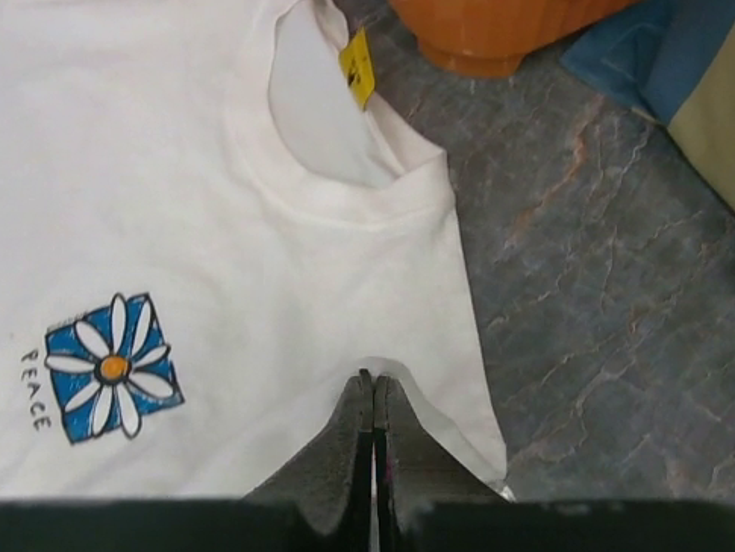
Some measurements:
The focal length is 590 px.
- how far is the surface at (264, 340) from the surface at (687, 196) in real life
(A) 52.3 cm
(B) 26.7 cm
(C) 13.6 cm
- B
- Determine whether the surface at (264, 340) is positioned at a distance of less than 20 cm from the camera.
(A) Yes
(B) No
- B
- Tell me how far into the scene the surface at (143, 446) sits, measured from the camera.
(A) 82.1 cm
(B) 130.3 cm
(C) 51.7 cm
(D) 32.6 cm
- D
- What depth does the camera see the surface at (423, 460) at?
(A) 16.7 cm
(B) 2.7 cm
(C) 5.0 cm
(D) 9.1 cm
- D
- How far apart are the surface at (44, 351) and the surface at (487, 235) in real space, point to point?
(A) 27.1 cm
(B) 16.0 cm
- A
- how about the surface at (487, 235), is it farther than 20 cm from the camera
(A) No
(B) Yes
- B
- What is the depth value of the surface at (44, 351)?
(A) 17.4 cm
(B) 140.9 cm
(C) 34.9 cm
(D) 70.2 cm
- C
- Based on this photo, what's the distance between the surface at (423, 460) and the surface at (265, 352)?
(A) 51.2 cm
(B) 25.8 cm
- B
